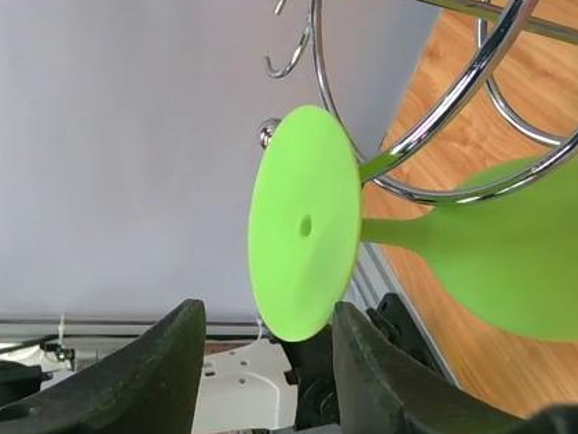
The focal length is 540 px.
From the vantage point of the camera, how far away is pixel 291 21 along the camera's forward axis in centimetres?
58.7

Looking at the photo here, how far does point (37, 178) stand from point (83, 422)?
0.62 meters

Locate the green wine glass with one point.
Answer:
[542, 255]

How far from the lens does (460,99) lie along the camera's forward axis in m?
0.13

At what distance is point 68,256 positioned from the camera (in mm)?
699

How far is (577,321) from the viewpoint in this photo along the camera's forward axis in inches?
7.65

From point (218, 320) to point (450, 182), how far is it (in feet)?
1.53

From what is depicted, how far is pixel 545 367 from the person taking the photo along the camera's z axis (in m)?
0.39

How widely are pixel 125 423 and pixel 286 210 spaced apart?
11.3 centimetres

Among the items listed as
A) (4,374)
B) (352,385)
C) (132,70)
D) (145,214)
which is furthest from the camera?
(145,214)

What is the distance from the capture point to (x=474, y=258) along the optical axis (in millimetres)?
189

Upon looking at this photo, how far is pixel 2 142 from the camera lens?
23.15 inches

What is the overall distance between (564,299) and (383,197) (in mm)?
435

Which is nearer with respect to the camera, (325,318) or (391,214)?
(325,318)

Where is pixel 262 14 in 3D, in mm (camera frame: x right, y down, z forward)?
(-28, -213, 576)

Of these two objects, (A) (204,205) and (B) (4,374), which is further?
(A) (204,205)

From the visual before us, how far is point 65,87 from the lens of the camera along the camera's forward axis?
0.57 metres

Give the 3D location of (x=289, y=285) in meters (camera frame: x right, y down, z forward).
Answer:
(0.000, 0.023, 0.174)
